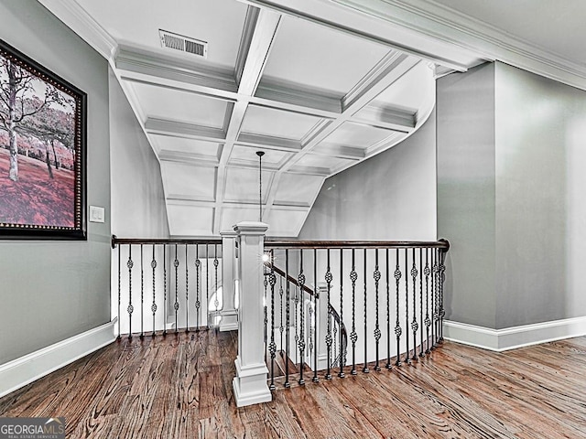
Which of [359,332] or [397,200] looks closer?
[397,200]

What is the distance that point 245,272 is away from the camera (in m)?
1.81

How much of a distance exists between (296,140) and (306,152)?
0.26 metres

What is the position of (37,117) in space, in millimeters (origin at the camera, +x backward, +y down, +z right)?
(-2043, -675, -1685)

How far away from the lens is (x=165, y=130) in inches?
155

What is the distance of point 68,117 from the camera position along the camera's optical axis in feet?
7.54

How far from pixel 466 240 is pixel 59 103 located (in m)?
3.40

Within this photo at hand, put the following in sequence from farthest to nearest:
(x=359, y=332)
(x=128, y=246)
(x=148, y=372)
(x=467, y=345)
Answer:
(x=359, y=332) > (x=128, y=246) > (x=467, y=345) > (x=148, y=372)

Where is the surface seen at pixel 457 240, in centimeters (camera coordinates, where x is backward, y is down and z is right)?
(-279, 19, 148)

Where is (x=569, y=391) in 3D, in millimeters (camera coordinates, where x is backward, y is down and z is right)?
(-1859, 1038, 1660)

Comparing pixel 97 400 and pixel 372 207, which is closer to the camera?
pixel 97 400

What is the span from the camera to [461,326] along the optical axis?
2.72 meters

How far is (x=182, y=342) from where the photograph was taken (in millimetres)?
2834

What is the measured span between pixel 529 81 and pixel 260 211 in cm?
475

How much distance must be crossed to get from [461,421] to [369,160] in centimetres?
457

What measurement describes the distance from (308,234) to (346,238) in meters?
1.29

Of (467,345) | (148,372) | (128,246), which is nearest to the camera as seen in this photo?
(148,372)

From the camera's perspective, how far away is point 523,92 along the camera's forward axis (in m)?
2.74

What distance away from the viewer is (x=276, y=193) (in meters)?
6.24

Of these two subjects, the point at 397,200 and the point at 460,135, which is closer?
the point at 460,135

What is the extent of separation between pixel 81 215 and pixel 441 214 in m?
3.11

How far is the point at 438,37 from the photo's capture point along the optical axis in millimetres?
2275

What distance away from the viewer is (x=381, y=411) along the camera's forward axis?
166 centimetres
